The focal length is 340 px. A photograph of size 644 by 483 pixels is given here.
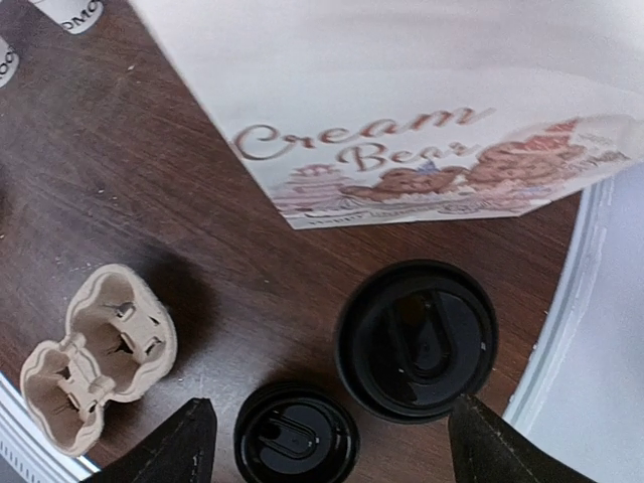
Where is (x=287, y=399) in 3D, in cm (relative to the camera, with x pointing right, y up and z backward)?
(-2.8, -11.2, -22.0)

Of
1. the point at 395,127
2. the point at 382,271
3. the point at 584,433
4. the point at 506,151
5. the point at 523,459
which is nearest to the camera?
the point at 523,459

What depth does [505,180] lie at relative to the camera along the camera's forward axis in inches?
6.62

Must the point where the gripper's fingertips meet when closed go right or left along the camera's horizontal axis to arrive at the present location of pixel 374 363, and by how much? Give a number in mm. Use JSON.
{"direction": "right", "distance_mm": 21}

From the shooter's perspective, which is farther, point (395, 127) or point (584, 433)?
point (584, 433)

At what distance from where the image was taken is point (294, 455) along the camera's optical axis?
217 mm

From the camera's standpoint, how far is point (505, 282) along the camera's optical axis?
27.6 cm

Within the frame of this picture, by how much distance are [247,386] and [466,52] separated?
28.1 cm

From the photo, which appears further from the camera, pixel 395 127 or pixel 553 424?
pixel 553 424

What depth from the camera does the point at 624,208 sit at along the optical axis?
27.9cm

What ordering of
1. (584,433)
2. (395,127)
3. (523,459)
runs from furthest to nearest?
1. (584,433)
2. (395,127)
3. (523,459)

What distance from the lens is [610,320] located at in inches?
10.01

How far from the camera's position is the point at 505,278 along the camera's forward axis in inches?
10.90

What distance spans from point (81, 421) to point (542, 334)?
1.540 ft

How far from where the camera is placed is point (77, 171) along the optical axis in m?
0.301

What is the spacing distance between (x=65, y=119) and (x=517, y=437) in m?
0.479

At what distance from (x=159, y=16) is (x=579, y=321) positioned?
1.270 feet

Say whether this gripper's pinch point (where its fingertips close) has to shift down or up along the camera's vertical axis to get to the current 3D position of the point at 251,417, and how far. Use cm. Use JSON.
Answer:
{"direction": "down", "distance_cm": 6.9}

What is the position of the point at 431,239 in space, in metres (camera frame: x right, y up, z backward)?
(0.089, -0.001, -0.283)

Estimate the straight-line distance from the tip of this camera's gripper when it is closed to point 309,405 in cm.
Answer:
14.6

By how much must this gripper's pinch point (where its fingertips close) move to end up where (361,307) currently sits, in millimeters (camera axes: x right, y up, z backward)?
(15, 21, -74)

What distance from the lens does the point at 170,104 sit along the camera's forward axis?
30.8 cm

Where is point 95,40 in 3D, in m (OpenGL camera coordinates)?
(-0.310, 0.265, -0.329)

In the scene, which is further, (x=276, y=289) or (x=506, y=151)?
(x=276, y=289)

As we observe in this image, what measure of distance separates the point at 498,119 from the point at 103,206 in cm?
34.4

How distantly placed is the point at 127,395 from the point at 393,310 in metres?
0.227

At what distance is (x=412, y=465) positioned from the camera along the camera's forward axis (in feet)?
0.834
